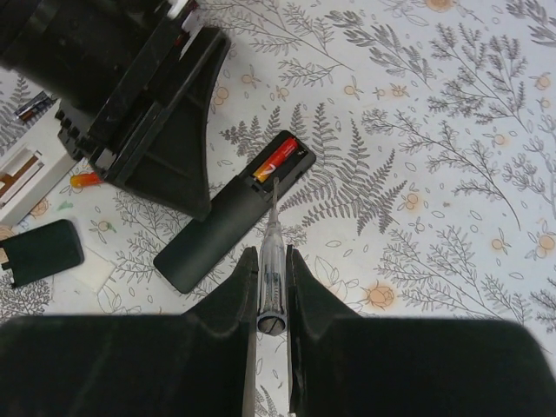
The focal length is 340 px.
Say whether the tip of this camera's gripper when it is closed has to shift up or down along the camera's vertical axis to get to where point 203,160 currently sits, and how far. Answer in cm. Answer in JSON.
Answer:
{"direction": "up", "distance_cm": 5.2}

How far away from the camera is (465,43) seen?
300mm

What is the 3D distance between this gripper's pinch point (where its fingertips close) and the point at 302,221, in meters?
0.129

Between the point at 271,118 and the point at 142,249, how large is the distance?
0.150 metres

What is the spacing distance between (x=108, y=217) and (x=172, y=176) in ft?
0.329

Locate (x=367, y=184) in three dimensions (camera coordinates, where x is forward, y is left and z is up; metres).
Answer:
(0.281, -0.073, 0.023)

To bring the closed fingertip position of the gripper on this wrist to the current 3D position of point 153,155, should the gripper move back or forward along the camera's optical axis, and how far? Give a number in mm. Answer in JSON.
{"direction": "forward", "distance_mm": 41}

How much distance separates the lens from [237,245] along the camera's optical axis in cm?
27.3

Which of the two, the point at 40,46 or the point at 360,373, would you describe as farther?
the point at 40,46

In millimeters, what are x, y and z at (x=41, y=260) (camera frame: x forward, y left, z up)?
(259, 182, -37)

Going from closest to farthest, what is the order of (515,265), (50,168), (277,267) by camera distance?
(277,267), (50,168), (515,265)

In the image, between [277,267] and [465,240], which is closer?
[277,267]

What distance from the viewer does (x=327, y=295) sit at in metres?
0.093

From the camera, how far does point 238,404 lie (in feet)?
0.232

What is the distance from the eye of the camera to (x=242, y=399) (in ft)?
0.240

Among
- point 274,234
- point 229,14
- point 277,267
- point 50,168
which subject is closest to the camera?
point 277,267

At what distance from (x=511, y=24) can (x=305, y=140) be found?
0.216 m

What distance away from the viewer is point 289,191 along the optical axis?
27.9 cm

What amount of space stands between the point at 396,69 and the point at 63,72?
0.253 metres

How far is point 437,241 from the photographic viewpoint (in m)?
0.277

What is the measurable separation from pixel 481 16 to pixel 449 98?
0.085 meters

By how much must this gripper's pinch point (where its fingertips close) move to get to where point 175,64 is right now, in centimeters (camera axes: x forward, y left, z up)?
(3.0, 5.3, 9.7)

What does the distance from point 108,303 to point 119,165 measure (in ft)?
0.473

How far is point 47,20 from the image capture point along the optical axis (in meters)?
0.140

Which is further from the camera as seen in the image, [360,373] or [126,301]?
[126,301]

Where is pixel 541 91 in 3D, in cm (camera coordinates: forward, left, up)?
(29.6, -23.1, 10.6)

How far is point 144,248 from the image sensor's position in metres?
0.270
